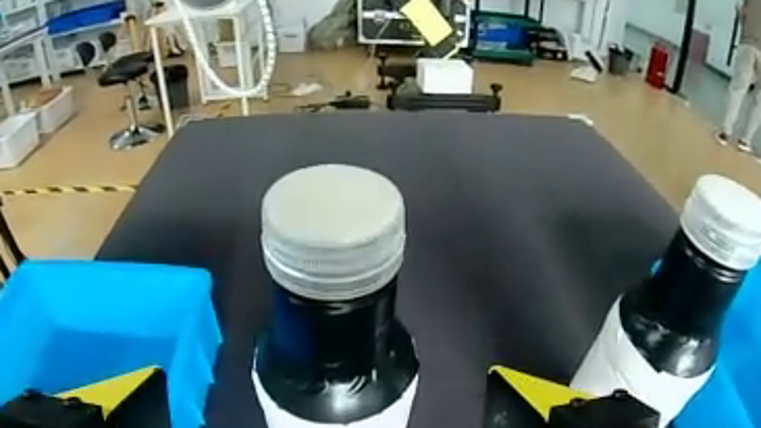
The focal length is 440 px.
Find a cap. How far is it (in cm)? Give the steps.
Position in the image: (331, 219)
Edges: (263, 232), (404, 232)
Apparent size = 404 - 263 = 141 px
Real size ≈ 3.6 cm
Distance = focal length × real size / apparent size = 440 × 3.6 / 141 = 11.2 cm
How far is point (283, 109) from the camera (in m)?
2.715
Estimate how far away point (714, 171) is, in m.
2.116
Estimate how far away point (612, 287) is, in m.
0.356
